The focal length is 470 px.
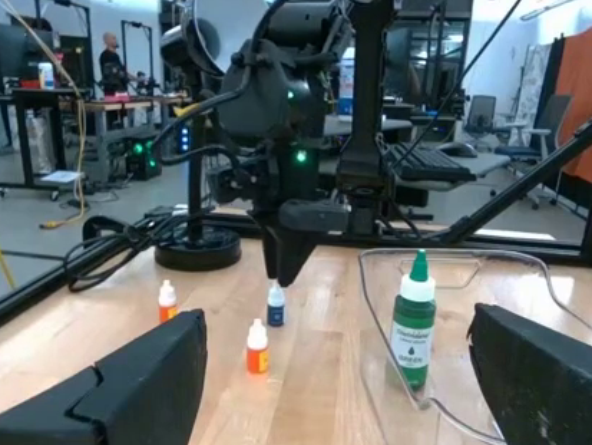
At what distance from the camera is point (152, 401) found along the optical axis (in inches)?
2.89

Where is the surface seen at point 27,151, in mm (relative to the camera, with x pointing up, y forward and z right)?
(653, 4253, -2474)

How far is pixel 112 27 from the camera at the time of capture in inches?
202.99

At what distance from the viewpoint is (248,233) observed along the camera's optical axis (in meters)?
0.790

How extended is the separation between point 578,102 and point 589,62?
0.320 metres

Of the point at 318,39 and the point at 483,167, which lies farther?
the point at 483,167

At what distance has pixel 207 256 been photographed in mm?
640

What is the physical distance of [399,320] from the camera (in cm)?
39.5

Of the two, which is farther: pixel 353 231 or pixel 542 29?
pixel 542 29

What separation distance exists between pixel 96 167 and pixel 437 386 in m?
4.642

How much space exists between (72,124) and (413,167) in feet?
14.076

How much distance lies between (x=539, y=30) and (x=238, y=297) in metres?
4.831

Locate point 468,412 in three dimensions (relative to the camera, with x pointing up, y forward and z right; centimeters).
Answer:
(-15.8, 37.9, 14.3)

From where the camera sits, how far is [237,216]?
2.716 ft

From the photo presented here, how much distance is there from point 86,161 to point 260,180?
4581 millimetres

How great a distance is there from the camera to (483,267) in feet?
2.334

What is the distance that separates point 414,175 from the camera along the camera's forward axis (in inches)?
40.12

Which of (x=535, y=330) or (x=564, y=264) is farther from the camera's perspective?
(x=564, y=264)

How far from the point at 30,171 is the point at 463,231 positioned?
14.847 feet

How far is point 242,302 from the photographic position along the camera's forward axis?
560 mm

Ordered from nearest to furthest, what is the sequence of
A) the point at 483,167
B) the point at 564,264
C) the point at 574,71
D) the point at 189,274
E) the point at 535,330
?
the point at 535,330, the point at 189,274, the point at 564,264, the point at 483,167, the point at 574,71

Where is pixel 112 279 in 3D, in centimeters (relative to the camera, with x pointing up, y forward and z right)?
(-7.5, 60.3, -24.1)

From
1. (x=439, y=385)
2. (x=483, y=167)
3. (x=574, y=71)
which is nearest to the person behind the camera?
(x=439, y=385)
